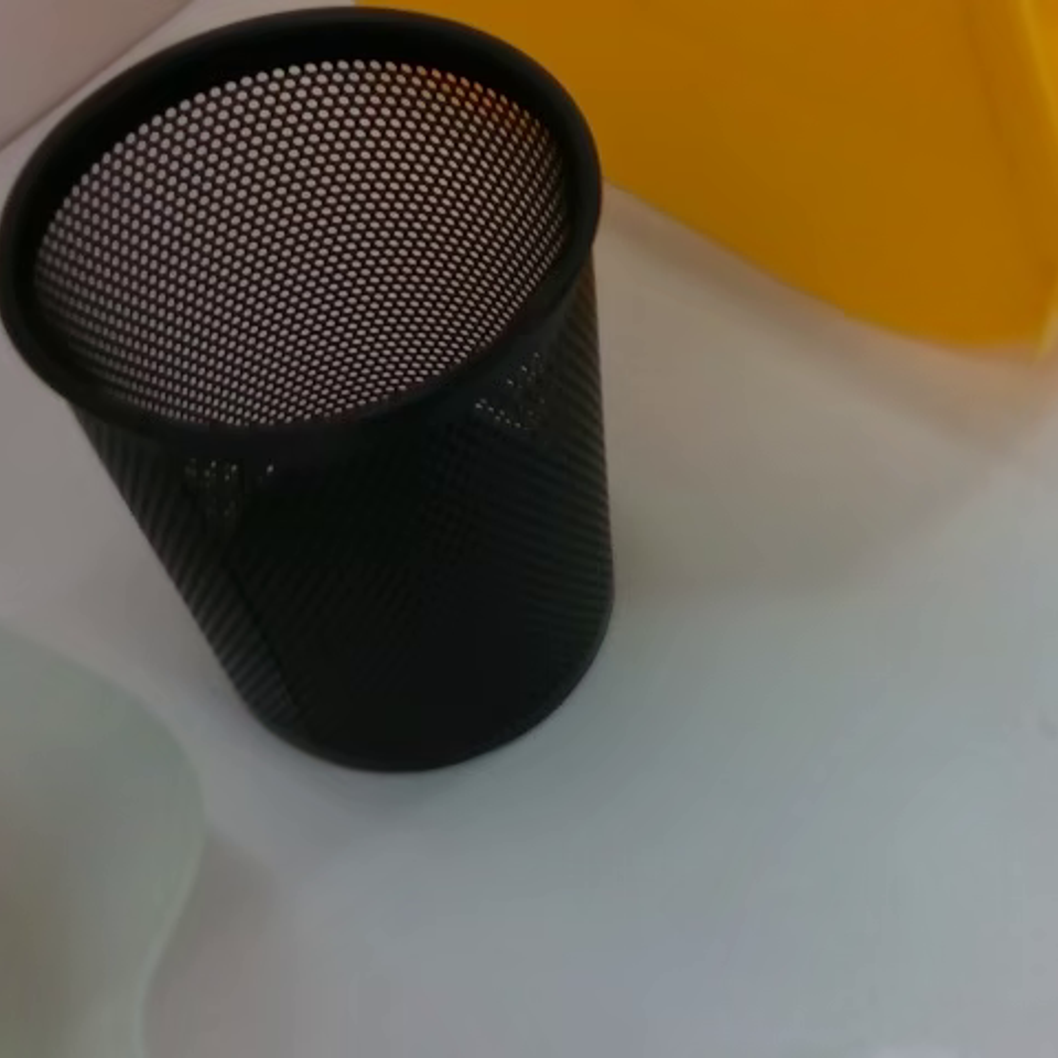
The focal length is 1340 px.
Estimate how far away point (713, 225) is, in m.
0.308
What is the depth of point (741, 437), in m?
0.284
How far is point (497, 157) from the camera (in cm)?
21.1
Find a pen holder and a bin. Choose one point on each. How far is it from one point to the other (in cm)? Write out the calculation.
Pen holder: at (353, 444), depth ≈ 16.7 cm
Bin: at (825, 153), depth ≈ 25.9 cm
Offset in the image plane ≈ 9.9 cm
Depth offset = 25.9 - 16.7 = 9.2 cm
Distance = √(offset in the image plane² + depth offset²) = √(9.9² + 9.2²) = 13.5 cm
